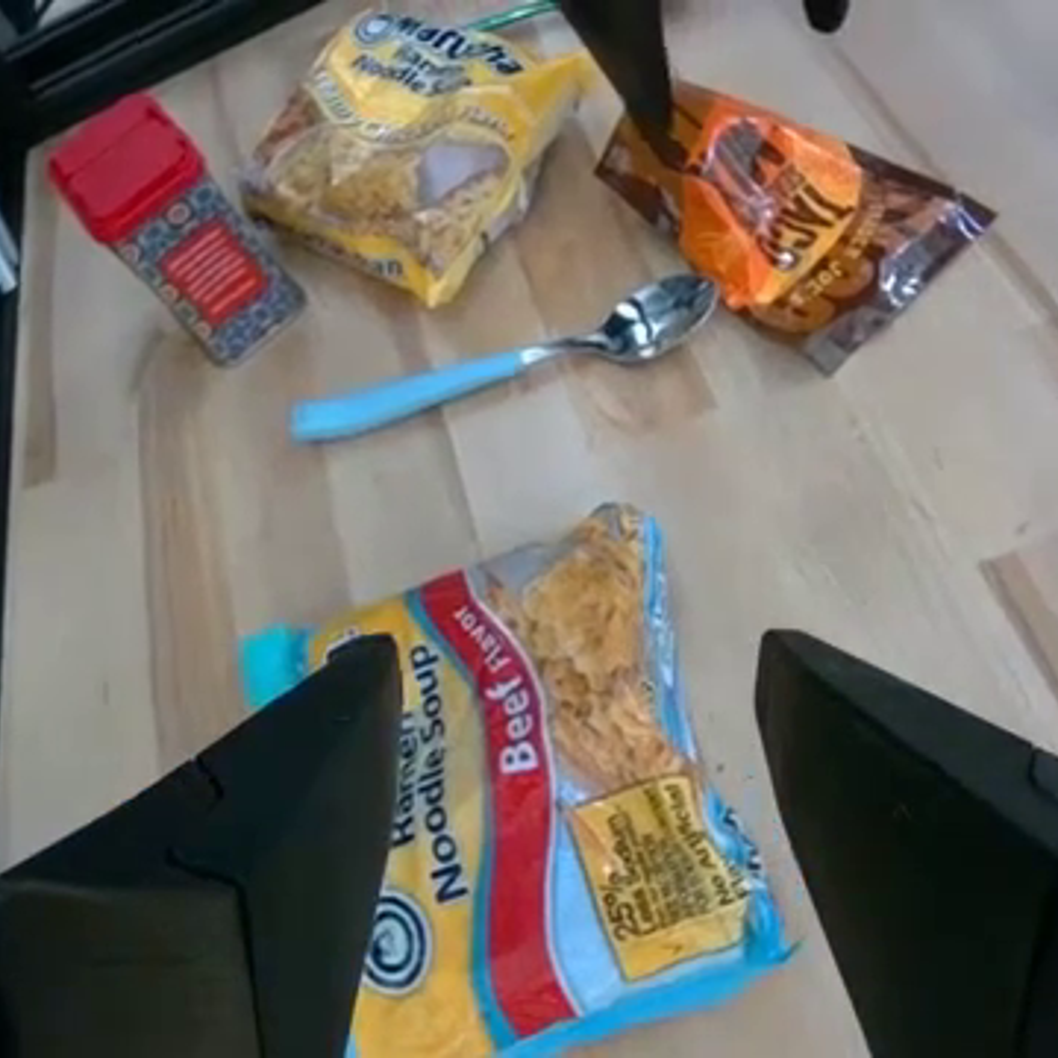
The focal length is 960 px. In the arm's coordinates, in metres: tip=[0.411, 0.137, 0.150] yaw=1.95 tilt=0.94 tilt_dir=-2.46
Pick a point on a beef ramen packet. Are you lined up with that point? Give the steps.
Beef ramen packet: pixel (545, 794)
Spot straight below the gripper: (771, 874)
Offset right in the picture ~ -0.047 m
Offset up in the picture ~ 0.018 m
Picture right, in the arm's axes = (cos(yaw), sin(yaw)) = (cos(1.95), sin(1.95)) = (-0.370, 0.929)
Picture up, in the arm's axes = (-sin(yaw), cos(yaw)) = (-0.929, -0.370)
Move = offset right * picture right + offset up * picture up = -0.047 * (-0.370, 0.929) + 0.018 * (-0.929, -0.370) = (0.001, -0.050) m
Target = tip + move = (0.411, 0.137) + (0.001, -0.050) = (0.412, 0.087) m
Length of the move = sqrt(0.001**2 + (-0.050)**2) = 0.050 m
Lined up (within 0.02 m)? 0.050 >= 0.02, so no
